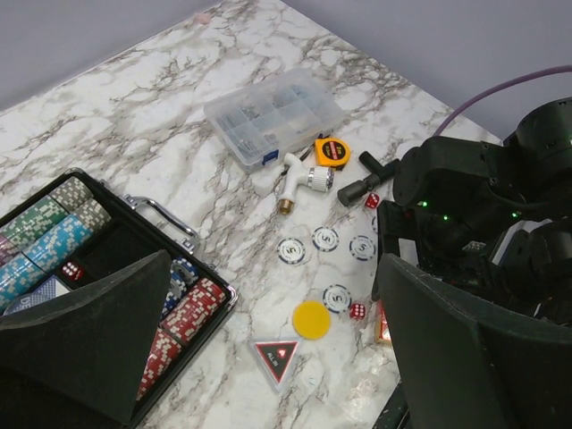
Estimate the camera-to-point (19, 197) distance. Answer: Roughly 49.0 cm.
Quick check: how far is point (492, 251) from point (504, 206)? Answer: Roughly 29.6 cm.
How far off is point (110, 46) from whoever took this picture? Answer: Roughly 63.6 cm.
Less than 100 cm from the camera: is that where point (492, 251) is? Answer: Yes.
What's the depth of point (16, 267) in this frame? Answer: Roughly 39.8 cm.
